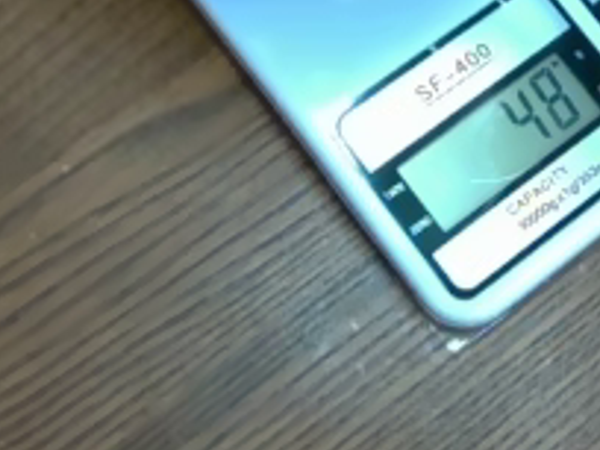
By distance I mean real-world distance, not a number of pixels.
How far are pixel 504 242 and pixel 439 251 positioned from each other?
0.016 meters

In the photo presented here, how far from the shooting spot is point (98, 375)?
24.6cm

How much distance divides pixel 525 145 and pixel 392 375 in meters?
0.065

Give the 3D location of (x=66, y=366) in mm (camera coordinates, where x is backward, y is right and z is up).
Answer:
(-247, -57, -34)

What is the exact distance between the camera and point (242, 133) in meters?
0.258

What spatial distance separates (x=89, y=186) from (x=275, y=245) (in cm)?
5.2

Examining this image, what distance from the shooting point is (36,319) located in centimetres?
25.1

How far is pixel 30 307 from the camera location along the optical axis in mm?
252

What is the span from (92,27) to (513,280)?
5.32 inches

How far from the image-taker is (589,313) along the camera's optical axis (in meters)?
0.239

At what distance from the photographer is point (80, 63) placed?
26.7 cm

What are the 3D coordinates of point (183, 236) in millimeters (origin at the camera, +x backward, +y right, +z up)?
(-252, -29, -3)

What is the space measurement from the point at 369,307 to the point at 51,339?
8.0 centimetres

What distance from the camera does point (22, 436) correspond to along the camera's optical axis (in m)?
0.244

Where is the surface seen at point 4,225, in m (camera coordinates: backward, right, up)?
(-0.257, -0.076, 0.001)

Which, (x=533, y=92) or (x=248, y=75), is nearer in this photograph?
(x=533, y=92)

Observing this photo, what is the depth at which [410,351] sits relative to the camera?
0.789ft

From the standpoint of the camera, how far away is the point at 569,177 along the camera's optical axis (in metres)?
0.231

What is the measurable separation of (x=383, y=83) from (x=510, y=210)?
0.044 meters
